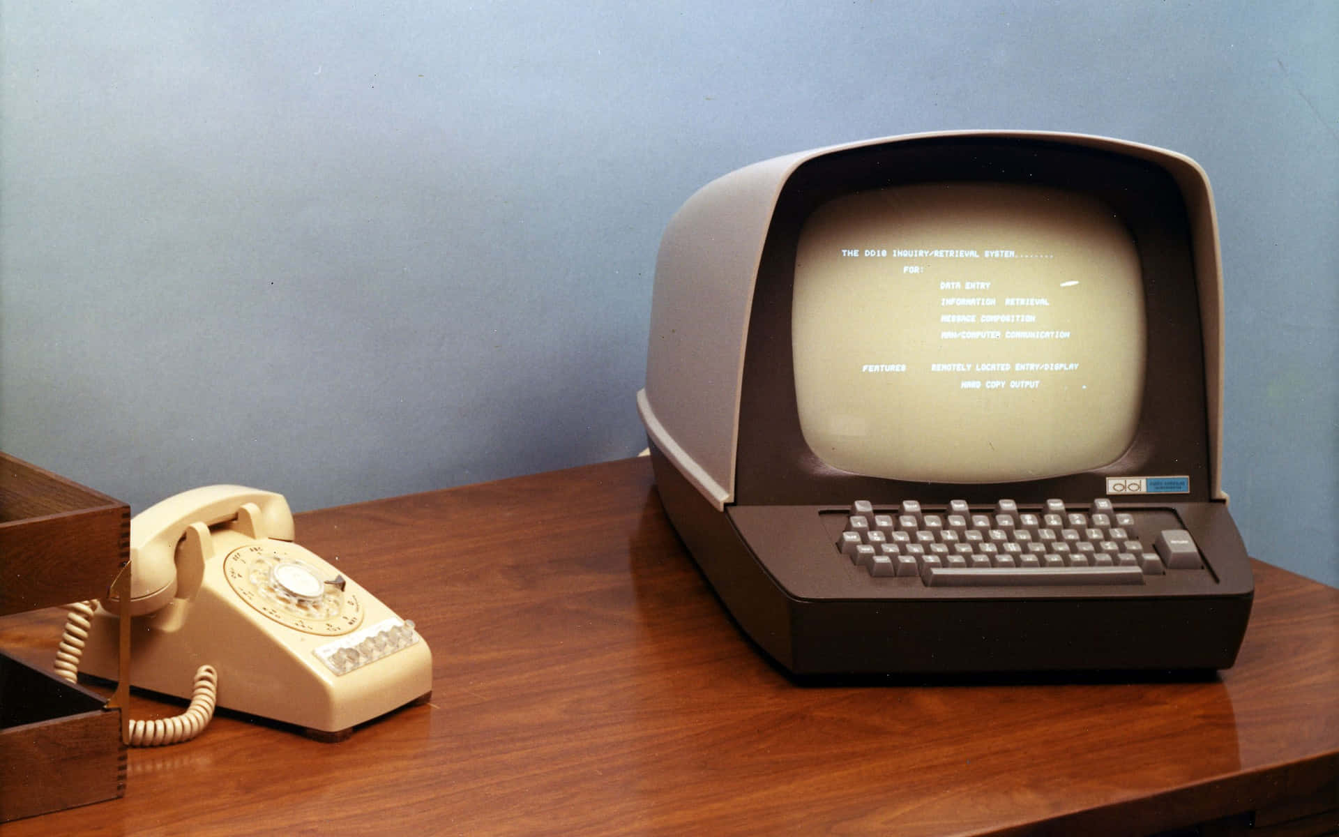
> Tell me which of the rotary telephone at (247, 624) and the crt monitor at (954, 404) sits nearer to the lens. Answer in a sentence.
Of the two, the rotary telephone at (247, 624) and the crt monitor at (954, 404), the one nearest the camera is the rotary telephone.
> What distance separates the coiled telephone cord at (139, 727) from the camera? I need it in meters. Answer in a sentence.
As far as I can tell, the coiled telephone cord at (139, 727) is 1.11m from the camera.
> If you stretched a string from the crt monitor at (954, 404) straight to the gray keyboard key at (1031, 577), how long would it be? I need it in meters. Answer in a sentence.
The estimated distance from the gray keyboard key at (1031, 577) to the crt monitor at (954, 404) is 0.20m.
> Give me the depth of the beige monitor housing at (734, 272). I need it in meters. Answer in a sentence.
The beige monitor housing at (734, 272) is at a depth of 1.33m.
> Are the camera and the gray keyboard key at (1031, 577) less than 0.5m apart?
No.
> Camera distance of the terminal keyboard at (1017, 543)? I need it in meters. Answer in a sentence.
The terminal keyboard at (1017, 543) appears at a camera distance of 1.25m.
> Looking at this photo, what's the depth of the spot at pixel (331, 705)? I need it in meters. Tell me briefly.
The depth of the spot at pixel (331, 705) is 1.12m.
